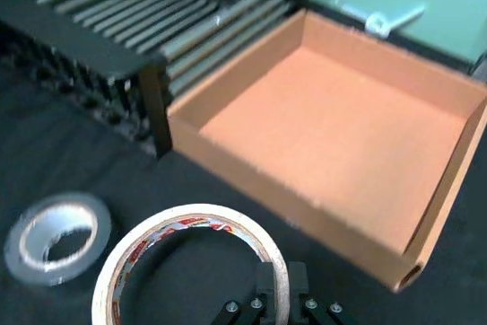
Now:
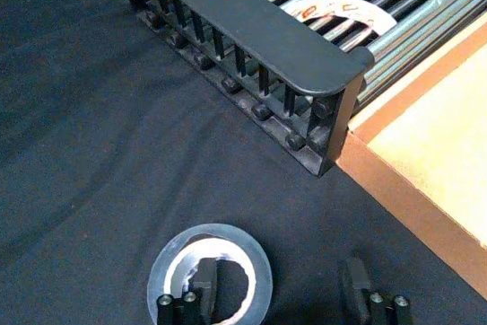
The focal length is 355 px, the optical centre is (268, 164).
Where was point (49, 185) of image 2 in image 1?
out of view
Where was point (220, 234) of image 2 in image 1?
[68, 200]
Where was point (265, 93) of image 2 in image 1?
[110, 101]
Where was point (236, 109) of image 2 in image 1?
[93, 121]
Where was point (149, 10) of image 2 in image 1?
[10, 53]
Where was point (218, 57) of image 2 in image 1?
[71, 81]
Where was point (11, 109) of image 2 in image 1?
out of view
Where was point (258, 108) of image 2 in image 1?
[106, 114]
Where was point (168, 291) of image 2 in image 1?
[22, 247]
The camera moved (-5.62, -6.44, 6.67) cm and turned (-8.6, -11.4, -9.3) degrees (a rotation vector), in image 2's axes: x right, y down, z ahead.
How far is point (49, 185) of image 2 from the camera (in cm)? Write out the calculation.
Match in image 1: out of view, so can't triangulate
Estimated depth: about 22.0 cm
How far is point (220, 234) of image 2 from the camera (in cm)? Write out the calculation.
Match in image 1: (68, 200)
Lens distortion: small
With the camera's turn undone = (68, 200) rotated by (8.6, 11.4, 9.3) degrees = (153, 121)
Shift in y = 121 - 234 = -113 px
Pixels from centre = 121 - 164 = -43 px
Depth = (focal length * move down - pixels from centre * move ahead) / shift = (355 * (-6.44) - (-43) * 6.67) / (-113) = (-2286.2 - (-286.81)) / (-113) = -1999.39 / (-113) = 17.7 cm
